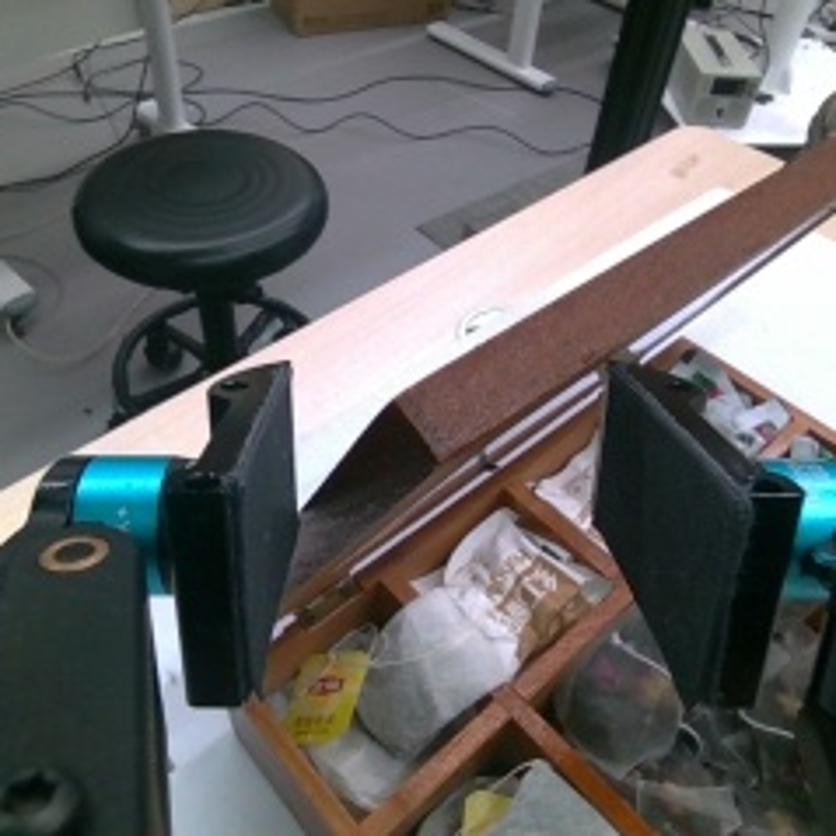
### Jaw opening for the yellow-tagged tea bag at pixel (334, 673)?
1.9cm

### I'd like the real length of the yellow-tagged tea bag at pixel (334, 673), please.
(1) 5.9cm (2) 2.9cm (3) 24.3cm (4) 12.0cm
(2)

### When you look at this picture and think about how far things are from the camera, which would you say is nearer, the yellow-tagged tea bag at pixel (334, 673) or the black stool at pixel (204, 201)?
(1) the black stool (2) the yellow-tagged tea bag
(2)

